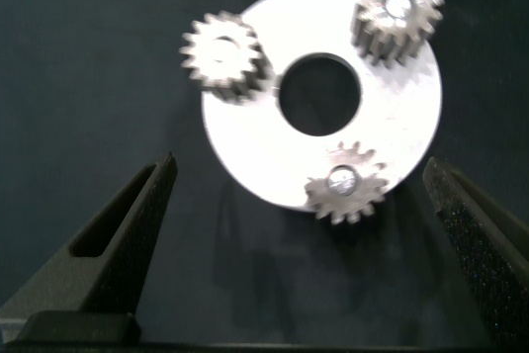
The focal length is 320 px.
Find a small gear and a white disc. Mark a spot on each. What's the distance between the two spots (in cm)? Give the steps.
Small gear: at (226, 61), depth: about 17.1 cm
White disc: at (270, 155), depth: about 18.9 cm
Offset across the image: about 5.4 cm
Depth offset = 18.9 - 17.1 = 1.8 cm
Distance = sqrt(offset across the image^2 + depth offset^2) = sqrt(5.4^2 + 1.8^2) = 5.7 cm
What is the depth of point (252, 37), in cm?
17.2
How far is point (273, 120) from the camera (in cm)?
19.0
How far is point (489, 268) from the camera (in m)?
0.084
